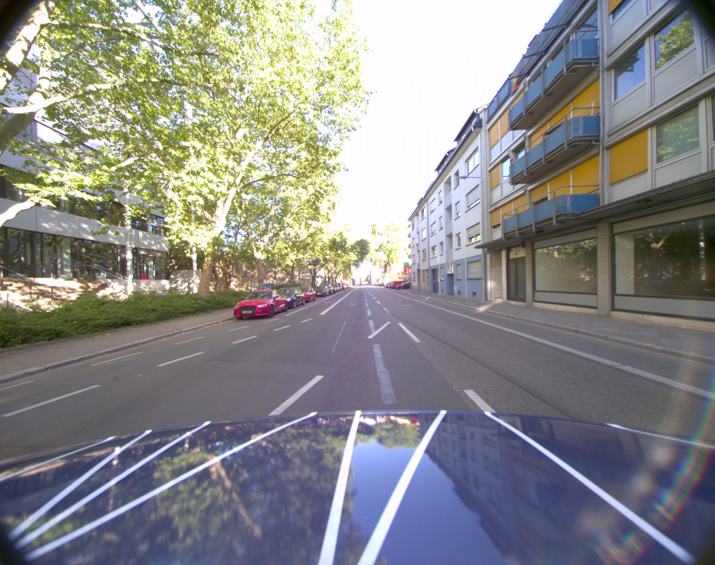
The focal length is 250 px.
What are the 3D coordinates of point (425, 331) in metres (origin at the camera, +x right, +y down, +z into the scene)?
(2.26, 1.56, 8.54)

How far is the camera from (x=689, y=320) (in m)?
6.76

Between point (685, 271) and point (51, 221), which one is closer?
point (685, 271)

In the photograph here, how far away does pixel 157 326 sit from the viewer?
10533mm

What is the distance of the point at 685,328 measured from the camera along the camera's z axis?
6834mm

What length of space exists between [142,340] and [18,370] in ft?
8.84

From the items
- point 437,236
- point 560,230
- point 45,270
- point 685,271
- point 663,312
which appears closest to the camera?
point 663,312

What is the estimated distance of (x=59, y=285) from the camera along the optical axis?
46.5ft

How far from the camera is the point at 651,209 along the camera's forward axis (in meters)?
7.46

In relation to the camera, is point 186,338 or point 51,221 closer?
point 186,338

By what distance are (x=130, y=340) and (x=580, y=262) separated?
19543 mm

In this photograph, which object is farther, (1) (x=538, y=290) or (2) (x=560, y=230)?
(1) (x=538, y=290)

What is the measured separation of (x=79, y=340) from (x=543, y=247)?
60.4ft

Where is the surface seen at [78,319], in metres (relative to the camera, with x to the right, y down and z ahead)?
(-9.23, 1.11, 8.25)

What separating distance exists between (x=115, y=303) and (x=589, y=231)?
62.5 feet

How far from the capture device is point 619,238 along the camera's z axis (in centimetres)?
876

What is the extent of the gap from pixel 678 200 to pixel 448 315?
8.05 metres

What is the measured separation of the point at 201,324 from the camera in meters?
11.2

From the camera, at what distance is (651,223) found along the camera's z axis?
299 inches

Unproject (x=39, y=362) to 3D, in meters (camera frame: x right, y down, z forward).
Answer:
(-7.61, 1.82, 5.98)

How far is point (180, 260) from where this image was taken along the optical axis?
34030mm

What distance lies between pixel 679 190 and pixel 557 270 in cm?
727

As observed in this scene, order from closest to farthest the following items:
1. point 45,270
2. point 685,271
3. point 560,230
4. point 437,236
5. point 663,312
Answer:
point 663,312
point 560,230
point 685,271
point 45,270
point 437,236
